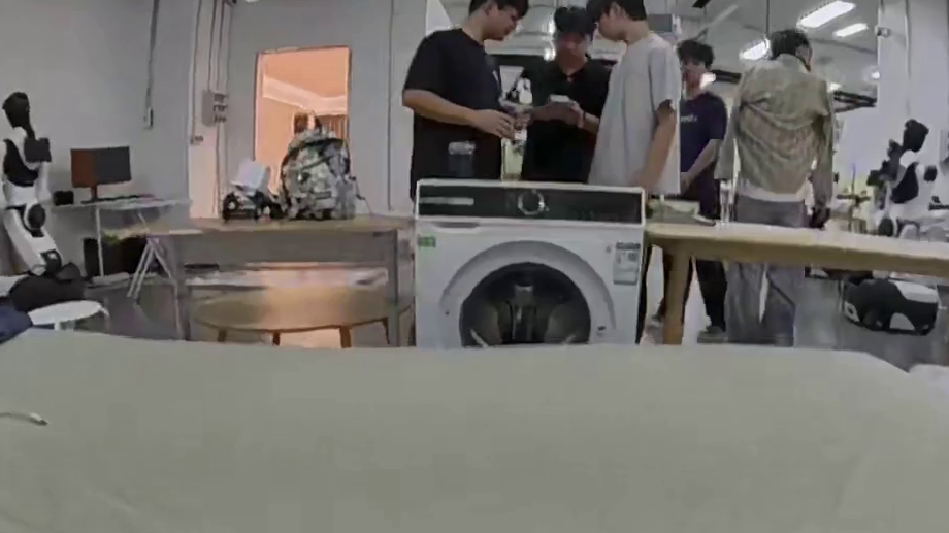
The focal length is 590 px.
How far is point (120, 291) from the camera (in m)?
4.308
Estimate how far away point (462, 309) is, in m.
1.520
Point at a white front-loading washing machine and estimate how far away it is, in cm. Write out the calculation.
Position in the image: (515, 263)
Opposite edges: (416, 264), (643, 264)
Span in the image = 643 − 416 = 227 px
Physical span ≈ 58.2 cm
Depth = focal length × physical span ÷ span in the image = 590 × 58.2 ÷ 227 = 151.3 cm
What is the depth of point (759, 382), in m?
0.846
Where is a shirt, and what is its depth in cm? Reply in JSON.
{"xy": [646, 81], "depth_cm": 195.3}
